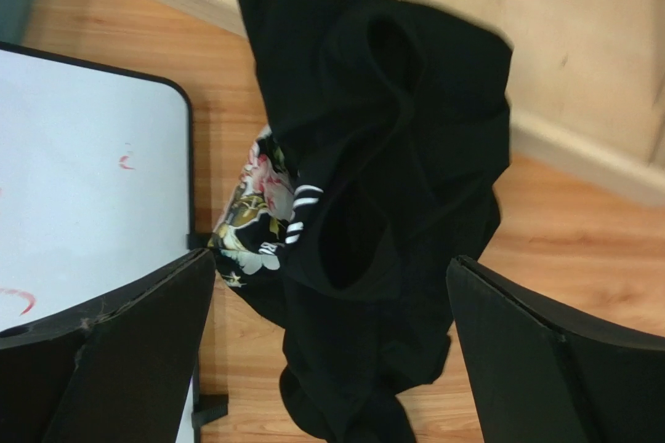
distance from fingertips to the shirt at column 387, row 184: 14.4 cm
